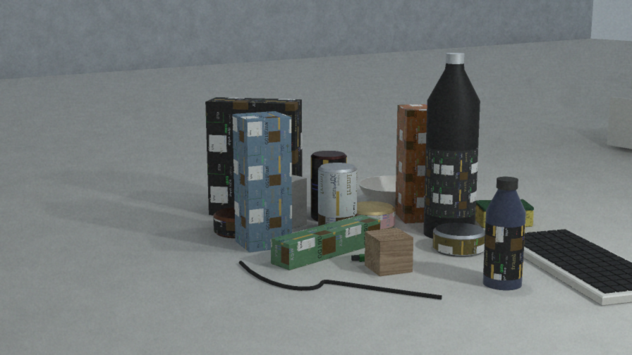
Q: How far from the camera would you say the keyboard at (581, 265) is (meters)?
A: about 1.29 meters
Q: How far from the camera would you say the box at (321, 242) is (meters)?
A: about 1.36 meters
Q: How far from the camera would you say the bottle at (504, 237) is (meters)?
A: about 1.22 meters
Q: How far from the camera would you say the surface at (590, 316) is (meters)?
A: about 1.14 meters
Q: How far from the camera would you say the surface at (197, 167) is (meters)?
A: about 2.04 meters
